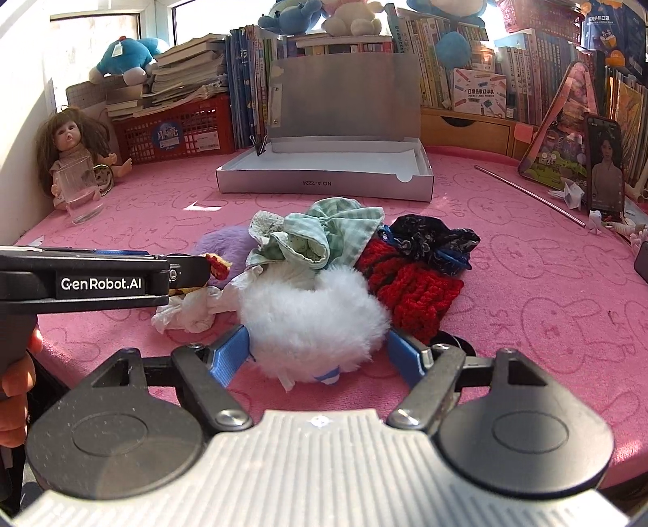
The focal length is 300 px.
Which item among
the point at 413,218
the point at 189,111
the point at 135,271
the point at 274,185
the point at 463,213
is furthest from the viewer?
the point at 189,111

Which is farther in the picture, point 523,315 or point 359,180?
point 359,180

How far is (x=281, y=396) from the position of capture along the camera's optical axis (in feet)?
0.524

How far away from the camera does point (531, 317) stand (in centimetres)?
19.1

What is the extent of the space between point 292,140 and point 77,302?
0.549 metres

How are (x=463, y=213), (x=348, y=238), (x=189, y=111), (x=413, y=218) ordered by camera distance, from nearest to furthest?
(x=413, y=218), (x=348, y=238), (x=463, y=213), (x=189, y=111)

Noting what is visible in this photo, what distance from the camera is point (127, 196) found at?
477mm

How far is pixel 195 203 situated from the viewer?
1.317 feet

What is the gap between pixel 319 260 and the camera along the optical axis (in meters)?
0.181

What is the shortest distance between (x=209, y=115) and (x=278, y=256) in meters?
0.571

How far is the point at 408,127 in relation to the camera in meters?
0.528

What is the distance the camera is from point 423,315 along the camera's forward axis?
0.527 ft

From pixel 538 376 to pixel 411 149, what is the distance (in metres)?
0.538

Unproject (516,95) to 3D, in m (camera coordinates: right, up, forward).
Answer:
(0.413, 0.342, 0.470)

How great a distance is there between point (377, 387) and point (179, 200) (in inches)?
15.36

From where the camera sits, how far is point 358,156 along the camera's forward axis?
533 millimetres

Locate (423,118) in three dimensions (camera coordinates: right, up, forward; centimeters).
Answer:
(20.9, 28.4, 54.5)

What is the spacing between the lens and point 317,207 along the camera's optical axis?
0.803 feet

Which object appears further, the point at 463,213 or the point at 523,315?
the point at 463,213

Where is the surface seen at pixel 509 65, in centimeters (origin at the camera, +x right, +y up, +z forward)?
(39.5, 40.3, 44.4)

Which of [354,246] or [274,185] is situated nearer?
[354,246]

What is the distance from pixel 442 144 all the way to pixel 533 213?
11.24 inches

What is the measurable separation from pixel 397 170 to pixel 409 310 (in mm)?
339
